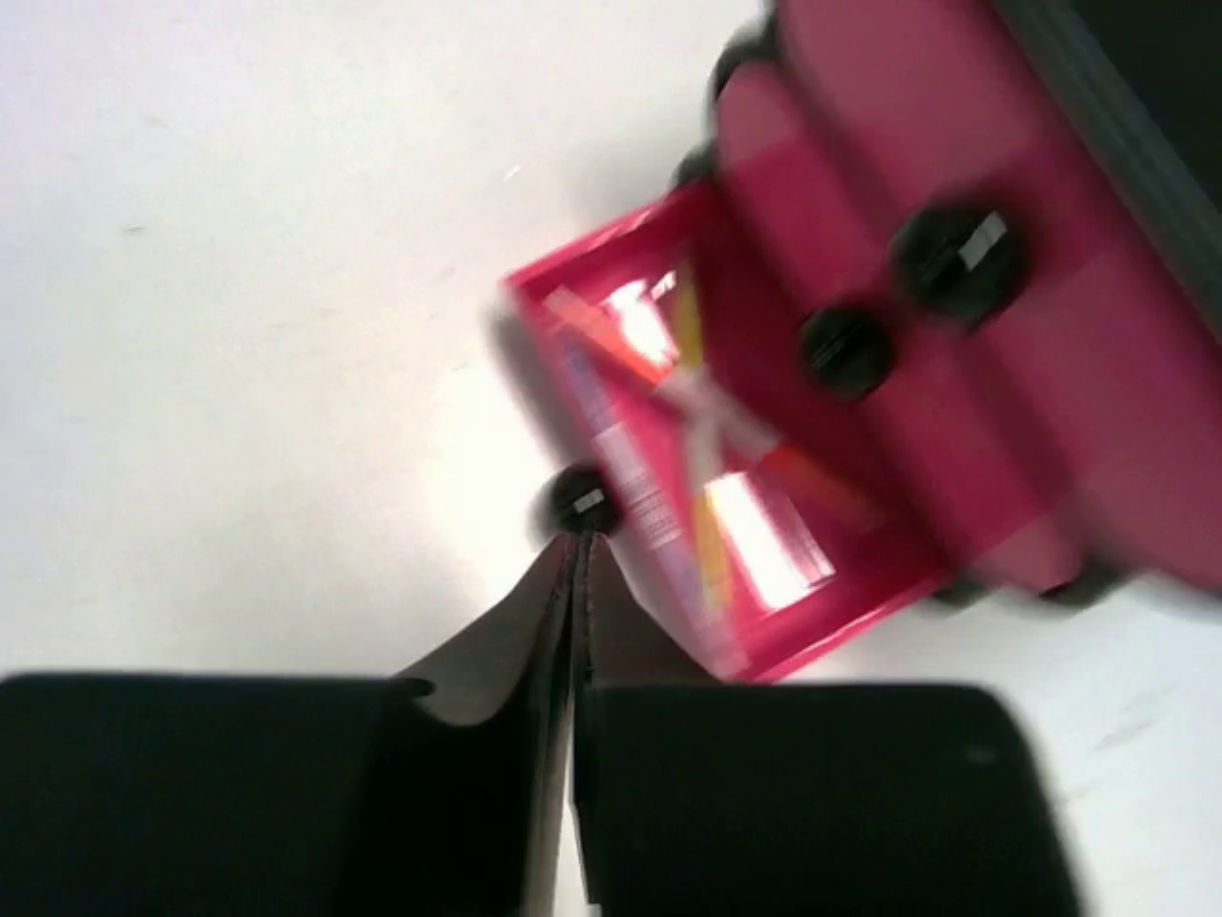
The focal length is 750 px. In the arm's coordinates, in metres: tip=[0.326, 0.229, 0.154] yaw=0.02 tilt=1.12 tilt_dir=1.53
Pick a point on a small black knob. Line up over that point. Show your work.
Small black knob: pixel (961, 253)
Spot straight below the gripper: (550, 594)
Gap right in the picture ≈ 0.079 m
Gap up in the picture ≈ 0.063 m
Picture right, in the arm's axes = (cos(yaw), sin(yaw)) = (cos(0.02), sin(0.02)) = (1.000, 0.020)
Picture up, in the arm's axes = (-sin(yaw), cos(yaw)) = (-0.020, 1.000)
Move = gap right × picture right + gap up × picture up = 0.079 × (1.000, 0.020) + 0.063 × (-0.020, 1.000) = (0.078, 0.065) m
Target = tip + move = (0.326, 0.229) + (0.078, 0.065) = (0.404, 0.294) m
Distance to move = √(0.078² + 0.065²) = 0.102 m
Lined up already (within 0.02 m)? 0.102 ≥ 0.02, so no
